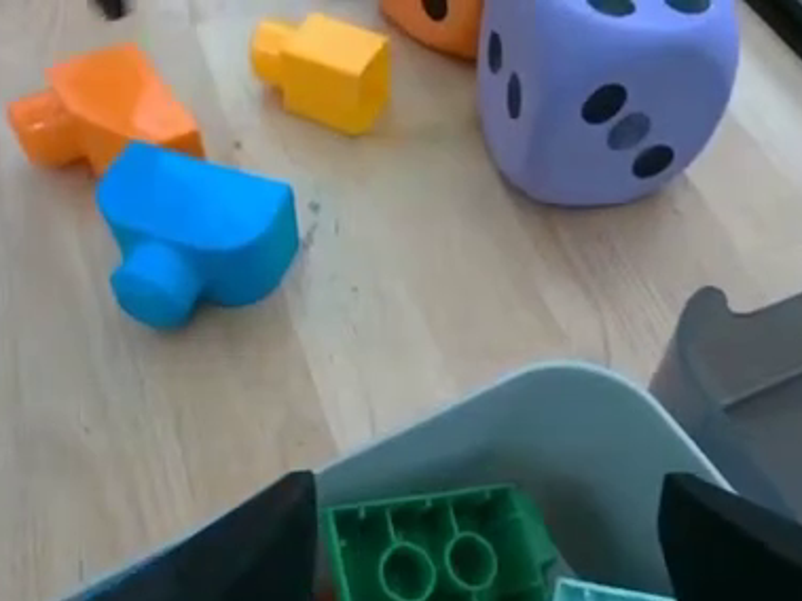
If you number the objects in this photo along a horizontal line so that the green block at (430, 570) gets a smaller number than the lavender die at (606, 92), do you start counting from the right or left? left
If the image were wrongly displayed as its mirror image, which way would one look from the green block at (430, 570) to find the lavender die at (606, 92), right or left? left
In a horizontally mirrored copy of this shot, the blue block at (195, 227) sits on which side of the yellow block at (324, 66), right or left? right
Plotting raw top-origin pixel (x, y) centers on a standard y-up chart, which point sits nearer the chart's bottom, the blue block at (195, 227) or the yellow block at (324, 66)? the yellow block
